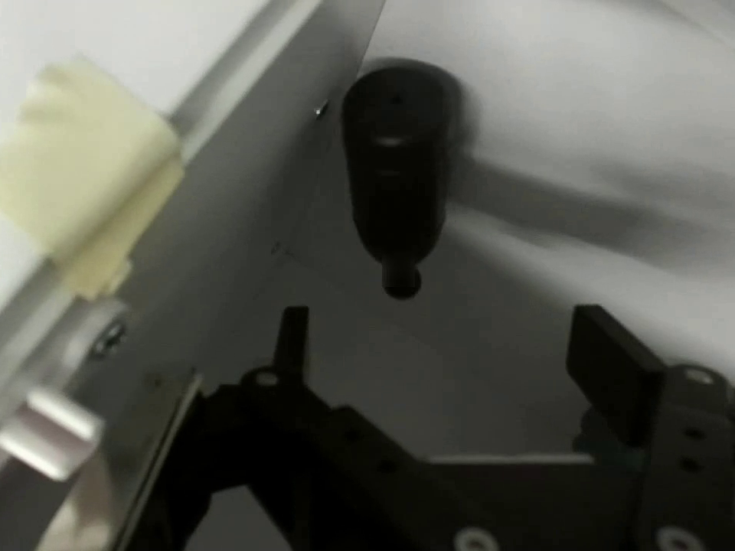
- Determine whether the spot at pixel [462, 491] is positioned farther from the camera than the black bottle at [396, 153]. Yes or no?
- no
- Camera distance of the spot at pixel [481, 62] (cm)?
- 16.2 centimetres, roughly.
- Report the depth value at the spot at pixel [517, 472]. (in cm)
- That's 9.4 centimetres.
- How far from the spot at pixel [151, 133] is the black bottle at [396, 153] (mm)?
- Approximately 87 millimetres.
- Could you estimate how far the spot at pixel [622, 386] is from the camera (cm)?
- 13.7 centimetres from the camera.
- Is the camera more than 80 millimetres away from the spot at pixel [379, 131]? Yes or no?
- yes
